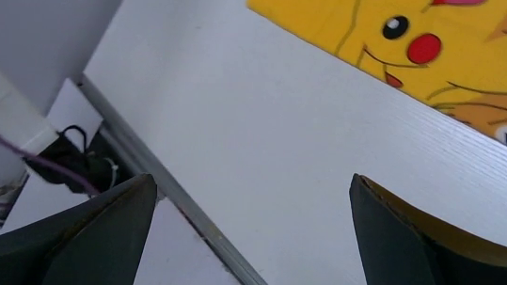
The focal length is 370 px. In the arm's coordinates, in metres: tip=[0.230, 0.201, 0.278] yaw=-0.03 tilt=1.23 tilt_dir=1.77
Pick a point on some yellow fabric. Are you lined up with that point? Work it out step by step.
Yellow fabric: at (444, 3)
Going straight down, the gripper lands at: (404, 219)
Gap right in the picture ≈ 0.064 m
Gap up in the picture ≈ 0.223 m
Picture right, in the arm's axes = (cos(yaw), sin(yaw)) = (cos(-0.03), sin(-0.03)) = (1.000, -0.030)
Picture up, in the arm's axes = (-sin(yaw), cos(yaw)) = (0.030, 1.000)
Move = gap right * picture right + gap up * picture up = 0.064 * (1.000, -0.030) + 0.223 * (0.030, 1.000) = (0.071, 0.221) m
Target = tip + move = (0.230, 0.201) + (0.071, 0.221) = (0.301, 0.422) m
Length of the move = sqrt(0.071^2 + 0.221^2) = 0.232 m
Lined up (within 0.02 m)? 0.232 >= 0.02, so no
